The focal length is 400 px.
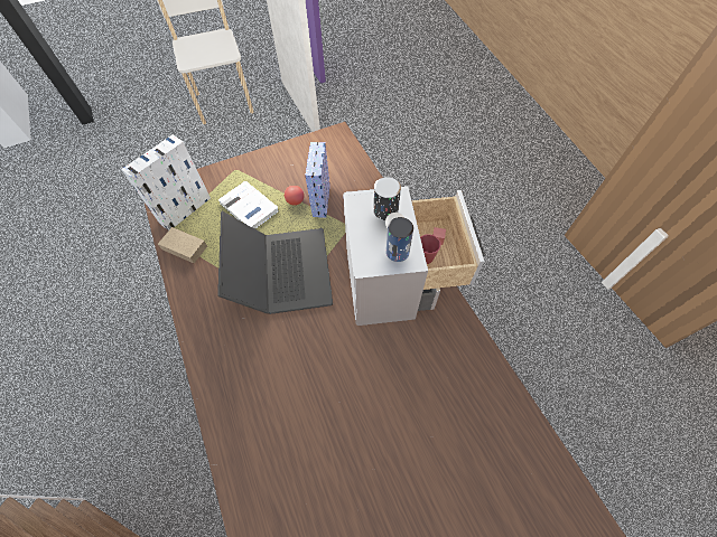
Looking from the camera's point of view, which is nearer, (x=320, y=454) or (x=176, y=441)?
(x=320, y=454)

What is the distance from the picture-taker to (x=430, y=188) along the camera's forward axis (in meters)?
2.797

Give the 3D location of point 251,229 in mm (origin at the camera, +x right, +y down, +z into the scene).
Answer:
(-395, -143, 1491)

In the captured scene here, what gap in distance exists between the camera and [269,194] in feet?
5.493

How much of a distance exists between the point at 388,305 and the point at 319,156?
1.984 feet

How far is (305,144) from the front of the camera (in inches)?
71.78

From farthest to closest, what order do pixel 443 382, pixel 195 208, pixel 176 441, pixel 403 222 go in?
pixel 176 441 → pixel 195 208 → pixel 443 382 → pixel 403 222

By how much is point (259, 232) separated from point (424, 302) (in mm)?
670

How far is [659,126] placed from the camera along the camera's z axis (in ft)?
5.837

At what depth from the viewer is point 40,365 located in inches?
85.88

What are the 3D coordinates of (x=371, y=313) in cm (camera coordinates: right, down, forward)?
(4.1, 14.6, 129.7)

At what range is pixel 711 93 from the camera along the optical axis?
1.551 metres

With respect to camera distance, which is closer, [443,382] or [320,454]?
[320,454]

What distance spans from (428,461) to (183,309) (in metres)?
0.943

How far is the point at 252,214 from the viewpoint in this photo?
1.587 meters

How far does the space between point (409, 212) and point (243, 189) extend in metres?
0.783

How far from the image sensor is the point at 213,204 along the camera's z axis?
1.650 metres
